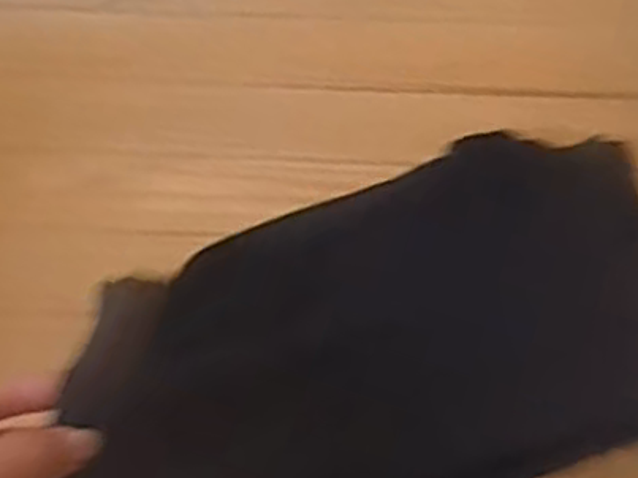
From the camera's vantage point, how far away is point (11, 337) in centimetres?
54.8

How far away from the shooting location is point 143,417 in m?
0.46

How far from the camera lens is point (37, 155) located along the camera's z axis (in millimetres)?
598

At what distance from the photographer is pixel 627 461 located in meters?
0.47

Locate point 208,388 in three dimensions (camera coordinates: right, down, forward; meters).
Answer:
(-0.050, 0.070, 0.473)

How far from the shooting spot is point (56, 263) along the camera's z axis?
56.8 centimetres

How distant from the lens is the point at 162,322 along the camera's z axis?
0.51 meters

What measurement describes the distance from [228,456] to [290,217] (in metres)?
0.14

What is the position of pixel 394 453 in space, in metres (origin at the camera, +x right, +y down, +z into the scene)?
(0.039, 0.107, 0.483)

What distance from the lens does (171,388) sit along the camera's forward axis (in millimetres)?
469

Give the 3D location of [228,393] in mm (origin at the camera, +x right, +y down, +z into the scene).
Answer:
(-40, 73, 474)

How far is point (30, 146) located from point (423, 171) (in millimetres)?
233

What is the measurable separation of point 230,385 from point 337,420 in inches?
2.18

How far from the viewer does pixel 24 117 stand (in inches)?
23.78

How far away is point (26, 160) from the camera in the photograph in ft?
1.96
